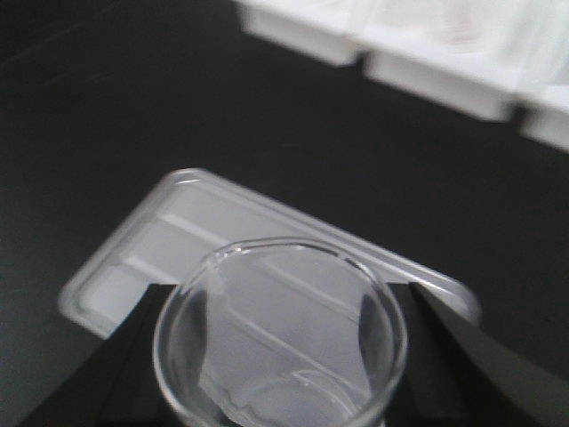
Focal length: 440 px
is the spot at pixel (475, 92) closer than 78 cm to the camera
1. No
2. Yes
2
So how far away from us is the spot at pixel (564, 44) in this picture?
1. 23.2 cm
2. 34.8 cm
2
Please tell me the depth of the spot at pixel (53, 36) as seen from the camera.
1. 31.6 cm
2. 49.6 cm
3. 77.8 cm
2
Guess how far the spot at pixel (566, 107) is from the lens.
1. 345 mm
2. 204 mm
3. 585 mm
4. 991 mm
1
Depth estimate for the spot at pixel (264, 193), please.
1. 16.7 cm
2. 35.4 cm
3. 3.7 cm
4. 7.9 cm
2
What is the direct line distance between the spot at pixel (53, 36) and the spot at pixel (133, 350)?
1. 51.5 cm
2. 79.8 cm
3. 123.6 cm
1
